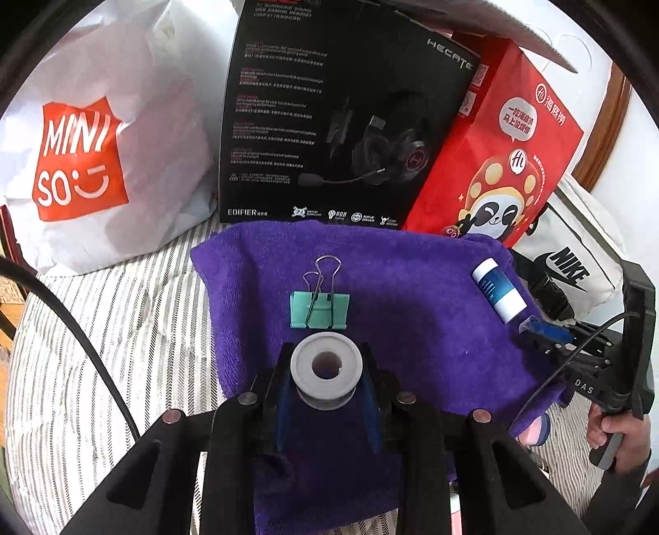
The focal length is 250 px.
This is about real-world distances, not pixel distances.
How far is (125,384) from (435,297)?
10.96 inches

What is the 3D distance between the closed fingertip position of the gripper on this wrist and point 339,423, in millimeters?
56

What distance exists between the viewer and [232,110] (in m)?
0.151

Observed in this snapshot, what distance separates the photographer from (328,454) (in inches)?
5.06

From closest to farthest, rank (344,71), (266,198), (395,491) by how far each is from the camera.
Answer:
1. (395,491)
2. (344,71)
3. (266,198)

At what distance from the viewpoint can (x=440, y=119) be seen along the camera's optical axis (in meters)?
0.183

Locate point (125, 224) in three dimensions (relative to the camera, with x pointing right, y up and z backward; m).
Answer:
(-0.148, 0.044, -0.140)

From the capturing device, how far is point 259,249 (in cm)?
19.2

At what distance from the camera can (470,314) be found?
0.236 m

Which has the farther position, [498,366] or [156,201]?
[498,366]

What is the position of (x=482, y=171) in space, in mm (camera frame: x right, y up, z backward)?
(172, 124, -219)

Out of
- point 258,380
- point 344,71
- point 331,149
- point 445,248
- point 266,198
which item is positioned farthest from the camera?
point 445,248

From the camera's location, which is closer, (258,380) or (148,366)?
(258,380)

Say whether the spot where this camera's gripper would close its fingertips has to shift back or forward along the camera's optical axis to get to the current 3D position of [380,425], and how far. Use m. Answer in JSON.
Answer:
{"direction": "back", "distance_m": 0.065}

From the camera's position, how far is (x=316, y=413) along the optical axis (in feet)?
0.476

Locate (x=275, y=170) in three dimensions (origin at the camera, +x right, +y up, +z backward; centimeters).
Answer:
(-4.4, 10.1, -20.5)

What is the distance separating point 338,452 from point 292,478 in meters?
0.044

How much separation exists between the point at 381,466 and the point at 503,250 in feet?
0.975

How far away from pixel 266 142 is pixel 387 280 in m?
0.165

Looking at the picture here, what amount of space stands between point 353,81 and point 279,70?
5.8cm

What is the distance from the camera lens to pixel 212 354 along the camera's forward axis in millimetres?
158

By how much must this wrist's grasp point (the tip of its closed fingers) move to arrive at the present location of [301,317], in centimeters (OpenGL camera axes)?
(-1.7, 1.2, -4.6)

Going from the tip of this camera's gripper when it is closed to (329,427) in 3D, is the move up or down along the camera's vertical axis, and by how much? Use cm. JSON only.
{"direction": "down", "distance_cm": 5.5}

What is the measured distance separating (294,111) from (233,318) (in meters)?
0.161

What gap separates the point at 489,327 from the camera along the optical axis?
9.12 inches

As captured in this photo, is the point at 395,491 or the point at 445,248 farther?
the point at 445,248

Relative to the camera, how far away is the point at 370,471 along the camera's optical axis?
0.126 meters
